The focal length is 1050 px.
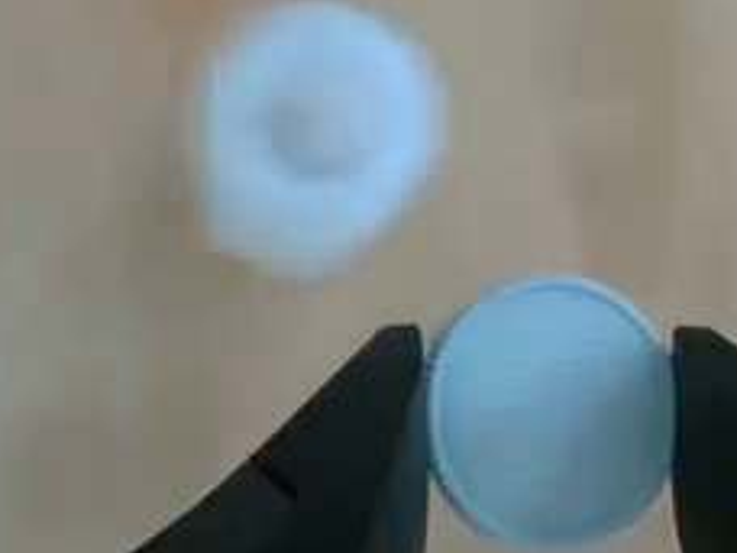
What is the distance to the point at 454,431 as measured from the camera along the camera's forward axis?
10.1cm

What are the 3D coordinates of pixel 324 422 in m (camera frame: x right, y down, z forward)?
(-0.003, 0.011, 0.084)

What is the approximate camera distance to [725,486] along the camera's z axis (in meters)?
0.087

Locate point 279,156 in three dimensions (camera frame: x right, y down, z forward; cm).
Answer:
(-1.2, -1.6, 14.3)

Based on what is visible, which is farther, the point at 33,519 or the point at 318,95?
the point at 33,519

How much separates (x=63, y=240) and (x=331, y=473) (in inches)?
5.27

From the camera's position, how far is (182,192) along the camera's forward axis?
0.656ft

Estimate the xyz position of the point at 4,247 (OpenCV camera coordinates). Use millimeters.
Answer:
(-64, -6, 196)

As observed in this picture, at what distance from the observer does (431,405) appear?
0.101 metres

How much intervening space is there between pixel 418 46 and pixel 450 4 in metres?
0.011

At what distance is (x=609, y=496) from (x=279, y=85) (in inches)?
2.84

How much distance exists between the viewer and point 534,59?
8.31 inches

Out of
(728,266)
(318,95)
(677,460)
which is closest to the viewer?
(677,460)

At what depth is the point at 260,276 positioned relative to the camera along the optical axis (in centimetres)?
20.0

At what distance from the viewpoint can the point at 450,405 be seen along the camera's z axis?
101mm

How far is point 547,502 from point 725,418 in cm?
2.1

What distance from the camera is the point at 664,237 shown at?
0.210 meters

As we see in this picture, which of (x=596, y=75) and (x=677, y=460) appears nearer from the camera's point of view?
(x=677, y=460)

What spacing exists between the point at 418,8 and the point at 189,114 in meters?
0.050

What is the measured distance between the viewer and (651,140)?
0.212 meters

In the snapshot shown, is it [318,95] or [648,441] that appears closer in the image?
[648,441]

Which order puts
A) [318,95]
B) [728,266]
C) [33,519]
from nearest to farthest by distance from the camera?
1. [318,95]
2. [33,519]
3. [728,266]

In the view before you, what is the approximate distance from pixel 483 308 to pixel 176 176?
0.110 m
